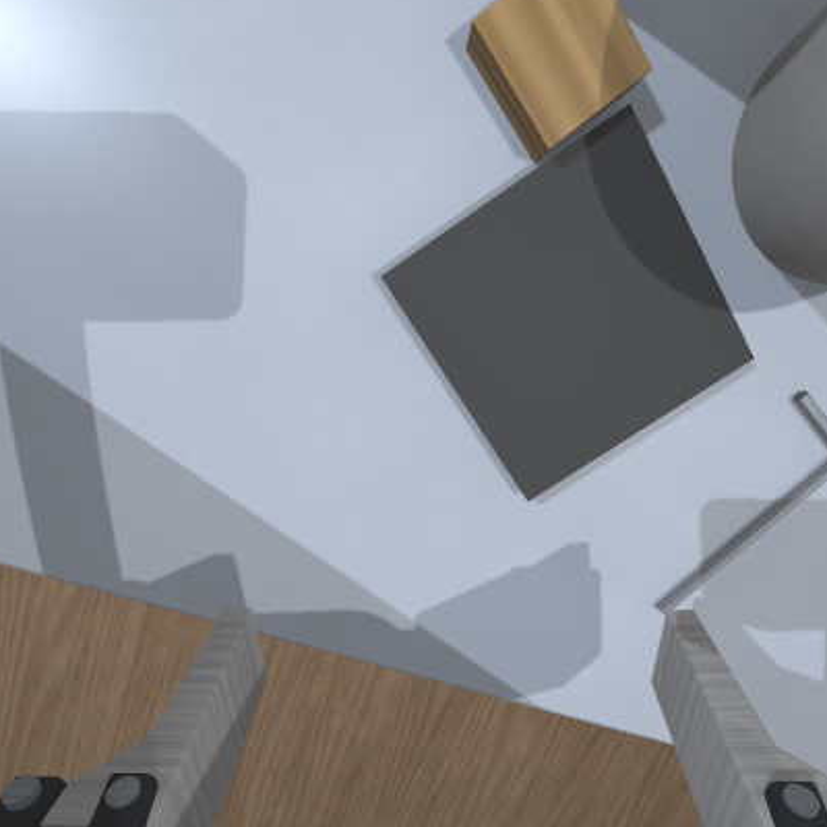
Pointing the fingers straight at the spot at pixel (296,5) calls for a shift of 0.034 m left and 0.120 m up.
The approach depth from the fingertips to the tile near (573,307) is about 0.040 m.
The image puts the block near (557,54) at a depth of 0.113 m.
